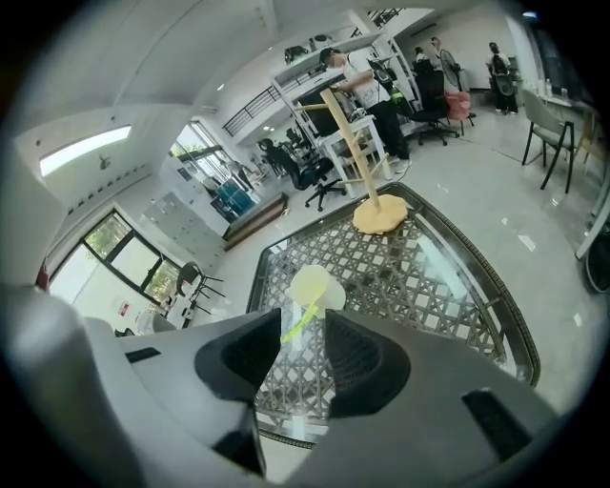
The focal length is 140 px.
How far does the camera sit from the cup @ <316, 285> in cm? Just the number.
24.2

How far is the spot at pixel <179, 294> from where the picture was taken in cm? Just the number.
157.9

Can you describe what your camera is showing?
A dark two-fingered gripper is over a lattice-patterned table holding a pale cup and a wooden stand with pegs, in a bright white room with office chairs, desks and a few people in the background.

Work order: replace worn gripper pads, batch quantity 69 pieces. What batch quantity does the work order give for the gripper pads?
69 pieces

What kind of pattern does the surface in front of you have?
It has a dark lattice pattern of repeating geometric shapes with light gaps.

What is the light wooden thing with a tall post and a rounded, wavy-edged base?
It is a wooden stand with pegs sticking out from its post, like a mug tree.

